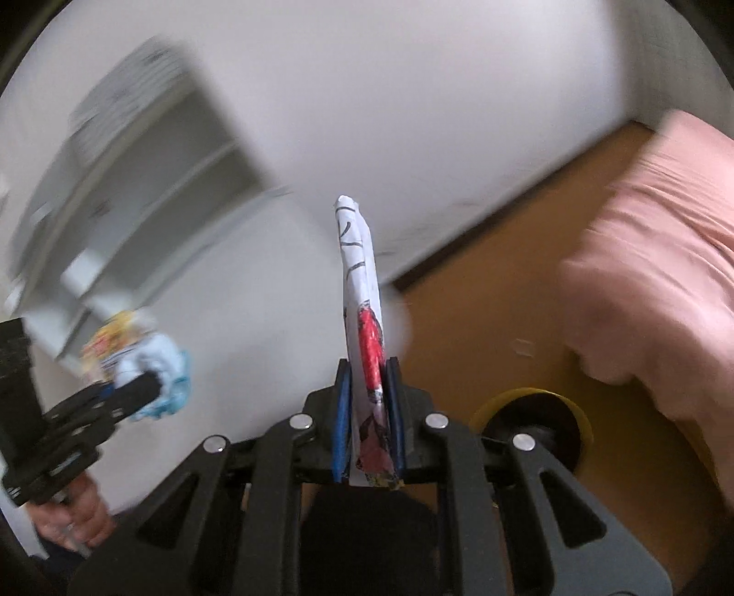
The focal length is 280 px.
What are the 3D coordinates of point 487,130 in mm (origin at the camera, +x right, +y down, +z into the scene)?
(430, -615, 816)

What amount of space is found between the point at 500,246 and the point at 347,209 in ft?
3.487

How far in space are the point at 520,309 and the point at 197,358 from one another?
895 millimetres

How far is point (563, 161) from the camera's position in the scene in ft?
3.574

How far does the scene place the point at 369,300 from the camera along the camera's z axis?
0.115 meters

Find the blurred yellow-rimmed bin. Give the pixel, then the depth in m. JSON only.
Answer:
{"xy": [532, 415], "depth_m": 0.523}

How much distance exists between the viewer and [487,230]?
1.076m

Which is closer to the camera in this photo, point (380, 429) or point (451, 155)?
point (380, 429)

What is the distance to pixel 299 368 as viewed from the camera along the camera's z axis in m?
0.192

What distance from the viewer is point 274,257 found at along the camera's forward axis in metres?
0.302

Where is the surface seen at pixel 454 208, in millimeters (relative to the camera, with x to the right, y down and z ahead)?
(314, -337, 958)

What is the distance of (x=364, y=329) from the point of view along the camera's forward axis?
0.110 meters

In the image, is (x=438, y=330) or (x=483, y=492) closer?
(x=483, y=492)

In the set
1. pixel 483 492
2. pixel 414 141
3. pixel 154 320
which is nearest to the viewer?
pixel 483 492

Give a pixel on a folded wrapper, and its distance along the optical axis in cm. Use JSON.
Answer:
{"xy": [363, 330], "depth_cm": 11.0}

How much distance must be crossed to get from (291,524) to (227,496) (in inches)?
0.85

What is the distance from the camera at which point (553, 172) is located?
109.5 centimetres

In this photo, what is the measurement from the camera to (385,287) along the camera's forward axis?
1007 mm

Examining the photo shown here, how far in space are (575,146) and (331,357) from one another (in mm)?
1726
